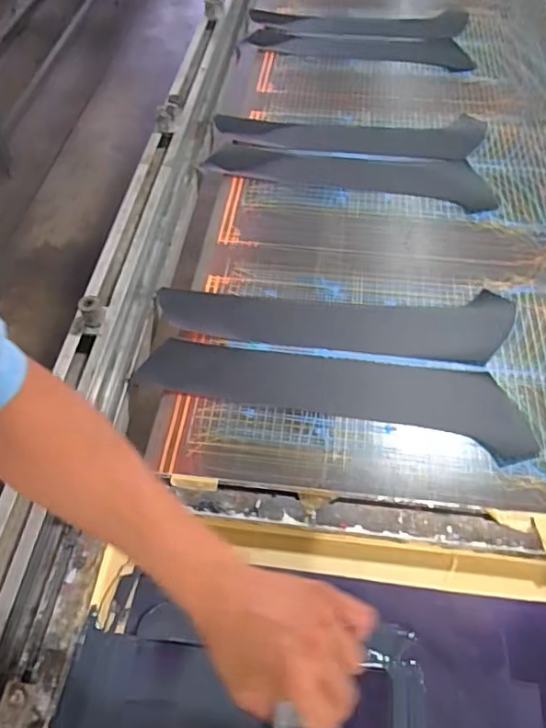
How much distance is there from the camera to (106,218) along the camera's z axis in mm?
2062

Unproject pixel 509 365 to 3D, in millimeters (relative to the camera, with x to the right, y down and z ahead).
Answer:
(276, 2, 663)

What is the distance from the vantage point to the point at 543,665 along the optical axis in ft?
1.593

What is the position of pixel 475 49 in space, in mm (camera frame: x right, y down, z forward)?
(398, -618, 1115)

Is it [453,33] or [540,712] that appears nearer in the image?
[540,712]

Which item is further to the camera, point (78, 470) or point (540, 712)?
point (540, 712)

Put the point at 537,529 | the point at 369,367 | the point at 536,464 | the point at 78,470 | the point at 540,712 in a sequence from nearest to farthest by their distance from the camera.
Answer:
1. the point at 78,470
2. the point at 540,712
3. the point at 537,529
4. the point at 536,464
5. the point at 369,367

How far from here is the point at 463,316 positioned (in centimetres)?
70.1

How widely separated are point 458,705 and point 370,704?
7.4 centimetres

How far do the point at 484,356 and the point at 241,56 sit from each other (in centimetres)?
80.9

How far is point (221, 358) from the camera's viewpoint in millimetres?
677

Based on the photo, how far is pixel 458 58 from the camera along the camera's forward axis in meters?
1.106

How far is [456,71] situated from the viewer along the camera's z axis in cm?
105.6

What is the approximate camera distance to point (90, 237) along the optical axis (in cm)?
204.6

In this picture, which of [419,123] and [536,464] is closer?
[536,464]

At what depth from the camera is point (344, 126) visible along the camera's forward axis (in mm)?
971

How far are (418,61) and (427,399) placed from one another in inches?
32.12

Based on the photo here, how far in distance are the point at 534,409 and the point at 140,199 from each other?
621 mm

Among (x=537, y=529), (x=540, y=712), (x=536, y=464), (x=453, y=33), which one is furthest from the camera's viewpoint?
(x=453, y=33)

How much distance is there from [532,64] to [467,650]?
1066 millimetres

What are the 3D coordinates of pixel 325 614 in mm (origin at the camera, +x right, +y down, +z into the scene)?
(36, 169, 383)

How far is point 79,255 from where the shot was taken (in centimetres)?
200.7

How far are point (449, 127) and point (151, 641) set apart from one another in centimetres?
87.5
